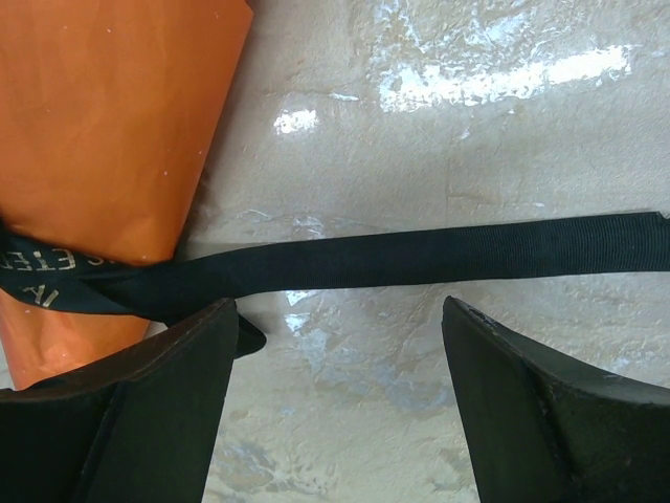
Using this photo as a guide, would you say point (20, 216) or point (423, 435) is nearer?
point (20, 216)

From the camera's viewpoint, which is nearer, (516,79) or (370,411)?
(516,79)

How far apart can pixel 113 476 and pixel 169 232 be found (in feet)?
0.433

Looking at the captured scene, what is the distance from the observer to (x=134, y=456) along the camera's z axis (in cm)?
7.5

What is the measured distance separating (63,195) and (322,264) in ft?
0.362

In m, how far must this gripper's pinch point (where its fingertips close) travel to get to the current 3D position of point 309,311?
0.063

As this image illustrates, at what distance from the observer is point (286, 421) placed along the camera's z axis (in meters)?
0.231

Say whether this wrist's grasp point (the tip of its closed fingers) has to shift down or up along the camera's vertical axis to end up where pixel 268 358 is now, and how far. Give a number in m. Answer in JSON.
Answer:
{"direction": "down", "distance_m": 0.037}

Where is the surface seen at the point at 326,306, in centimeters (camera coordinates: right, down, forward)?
(-0.9, 2.4, 20.7)

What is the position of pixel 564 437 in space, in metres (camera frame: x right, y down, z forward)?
(0.037, 0.030, 0.067)

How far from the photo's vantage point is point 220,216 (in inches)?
8.24

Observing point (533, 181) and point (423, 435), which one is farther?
point (423, 435)

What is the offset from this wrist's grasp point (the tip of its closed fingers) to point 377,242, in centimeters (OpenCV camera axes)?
(1.7, -2.5, 4.2)

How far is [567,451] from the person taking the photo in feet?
0.218

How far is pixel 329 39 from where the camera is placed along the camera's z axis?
6.91 inches

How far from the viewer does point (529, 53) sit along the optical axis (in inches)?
6.25

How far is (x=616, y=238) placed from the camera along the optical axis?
16.6cm

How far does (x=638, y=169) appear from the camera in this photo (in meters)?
0.159

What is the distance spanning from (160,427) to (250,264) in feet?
0.410

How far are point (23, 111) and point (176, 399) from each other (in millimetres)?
112

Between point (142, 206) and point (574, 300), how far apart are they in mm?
187

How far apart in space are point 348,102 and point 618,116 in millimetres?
107

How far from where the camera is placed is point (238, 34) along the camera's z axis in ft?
0.517

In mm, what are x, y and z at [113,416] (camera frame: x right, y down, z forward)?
(-39, 27, 69)

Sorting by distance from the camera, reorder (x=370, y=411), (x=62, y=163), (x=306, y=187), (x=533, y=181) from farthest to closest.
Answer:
(x=370, y=411) > (x=306, y=187) > (x=533, y=181) > (x=62, y=163)

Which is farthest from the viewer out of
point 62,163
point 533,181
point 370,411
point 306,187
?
point 370,411

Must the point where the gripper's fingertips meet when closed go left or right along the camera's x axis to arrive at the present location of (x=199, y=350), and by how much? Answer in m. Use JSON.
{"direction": "left", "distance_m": 0.037}
